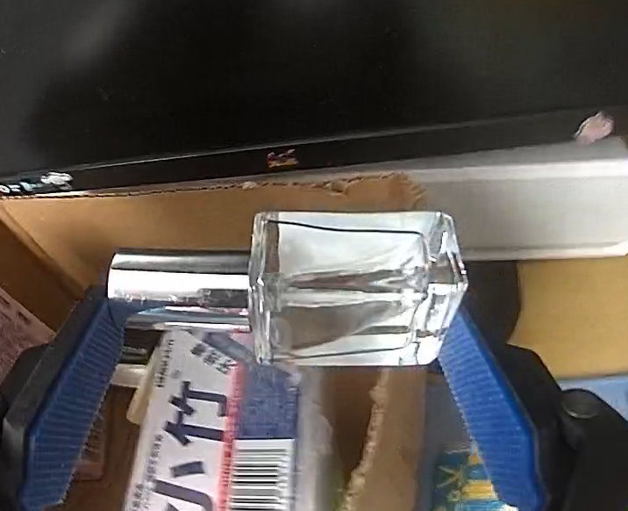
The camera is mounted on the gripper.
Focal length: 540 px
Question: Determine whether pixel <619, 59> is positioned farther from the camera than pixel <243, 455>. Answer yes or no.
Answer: Yes

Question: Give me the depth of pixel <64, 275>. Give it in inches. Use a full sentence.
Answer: The range from the camera to pixel <64, 275> is 12.4 inches.

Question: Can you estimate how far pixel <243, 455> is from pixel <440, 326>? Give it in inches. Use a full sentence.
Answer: Going straight from pixel <440, 326> to pixel <243, 455> covers 2.7 inches.

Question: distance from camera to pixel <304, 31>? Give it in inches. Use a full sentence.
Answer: Pixel <304, 31> is at a depth of 7.1 inches.

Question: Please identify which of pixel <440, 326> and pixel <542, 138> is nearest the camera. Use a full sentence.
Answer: For pixel <440, 326> versus pixel <542, 138>, closer to the camera is pixel <440, 326>.

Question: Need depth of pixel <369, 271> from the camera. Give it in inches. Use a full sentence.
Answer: Pixel <369, 271> lies at roughly 4.1 inches from the camera.

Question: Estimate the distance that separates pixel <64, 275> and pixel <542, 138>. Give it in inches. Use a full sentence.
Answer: The vector from pixel <64, 275> to pixel <542, 138> has a length of 11.0 inches.

